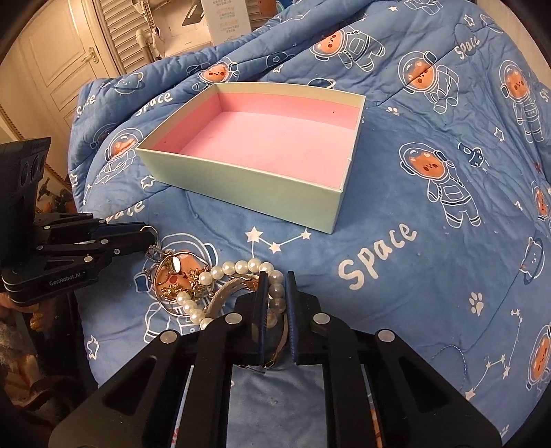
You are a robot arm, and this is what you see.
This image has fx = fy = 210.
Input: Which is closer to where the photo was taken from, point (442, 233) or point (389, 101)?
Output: That's point (442, 233).
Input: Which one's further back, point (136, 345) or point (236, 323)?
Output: Point (136, 345) is deeper.
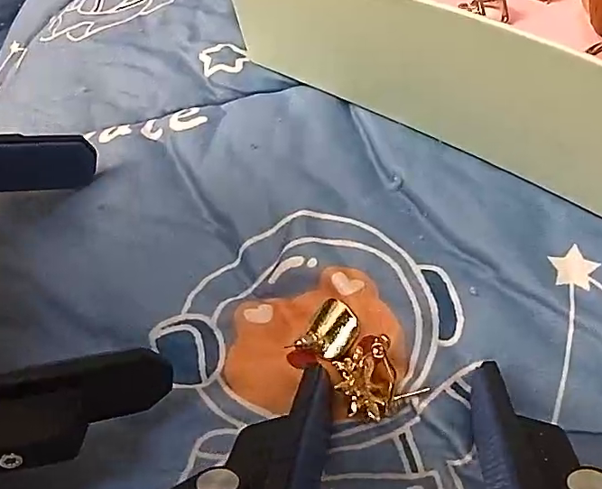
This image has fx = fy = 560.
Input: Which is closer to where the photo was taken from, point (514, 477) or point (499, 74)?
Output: That's point (514, 477).
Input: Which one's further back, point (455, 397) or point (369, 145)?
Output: Point (369, 145) is deeper.
